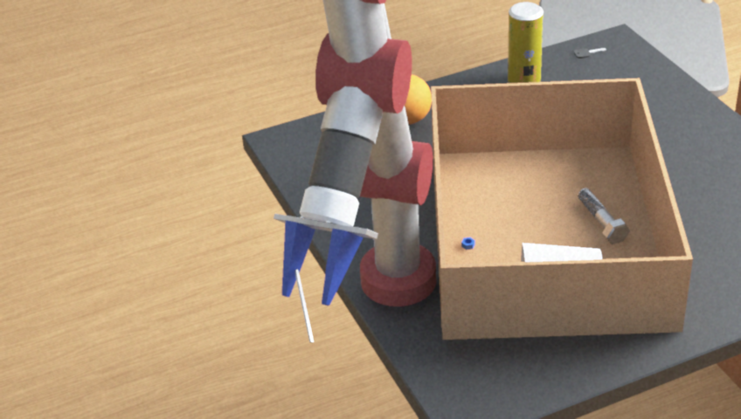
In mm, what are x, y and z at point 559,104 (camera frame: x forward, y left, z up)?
(1834, -276, 153)

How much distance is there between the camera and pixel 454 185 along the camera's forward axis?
6.000 feet

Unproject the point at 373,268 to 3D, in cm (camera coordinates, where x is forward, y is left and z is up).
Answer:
(164.6, -0.4, -7.7)

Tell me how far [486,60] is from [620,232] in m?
2.171

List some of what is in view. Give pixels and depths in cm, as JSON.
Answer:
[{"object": "bolt", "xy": [604, 217], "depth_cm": 171.6}]

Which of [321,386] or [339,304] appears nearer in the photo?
[321,386]

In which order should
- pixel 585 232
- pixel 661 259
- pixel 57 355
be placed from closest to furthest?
pixel 661 259 < pixel 585 232 < pixel 57 355

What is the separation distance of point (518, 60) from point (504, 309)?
0.567 metres

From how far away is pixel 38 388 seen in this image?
2.828m

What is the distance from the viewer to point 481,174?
1847mm

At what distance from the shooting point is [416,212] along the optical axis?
5.204ft

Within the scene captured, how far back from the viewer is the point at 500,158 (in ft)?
6.151

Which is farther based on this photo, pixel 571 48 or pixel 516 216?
pixel 571 48

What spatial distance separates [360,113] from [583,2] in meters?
1.982

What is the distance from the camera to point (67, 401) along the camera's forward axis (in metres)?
2.792

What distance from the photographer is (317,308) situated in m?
2.987

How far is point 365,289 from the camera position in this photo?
1647 millimetres

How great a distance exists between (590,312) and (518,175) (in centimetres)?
34.2
